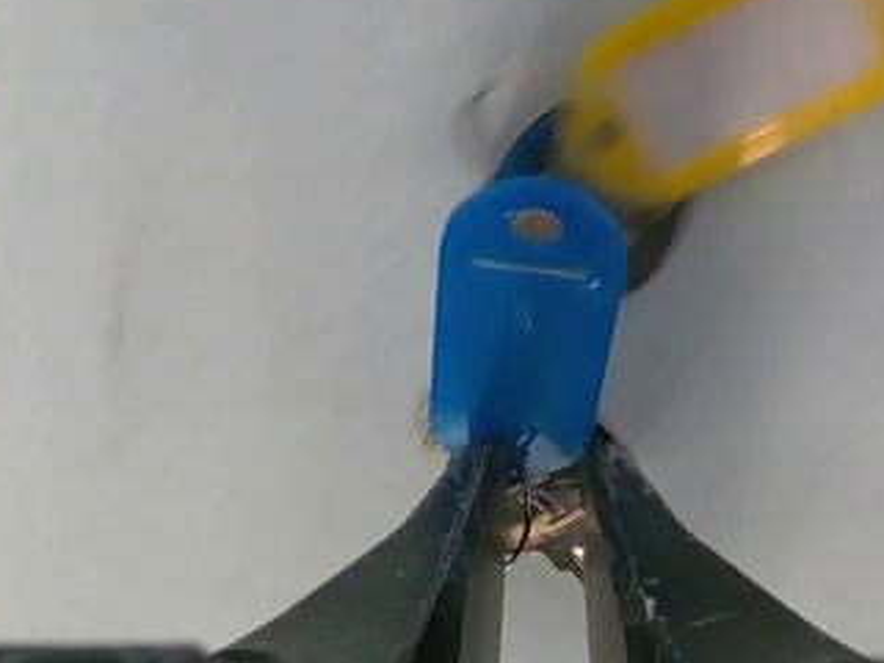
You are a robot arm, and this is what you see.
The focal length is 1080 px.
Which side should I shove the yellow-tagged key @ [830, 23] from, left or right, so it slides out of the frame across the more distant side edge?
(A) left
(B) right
(B) right

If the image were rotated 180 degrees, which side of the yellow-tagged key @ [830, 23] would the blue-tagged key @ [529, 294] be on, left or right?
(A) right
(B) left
(A) right

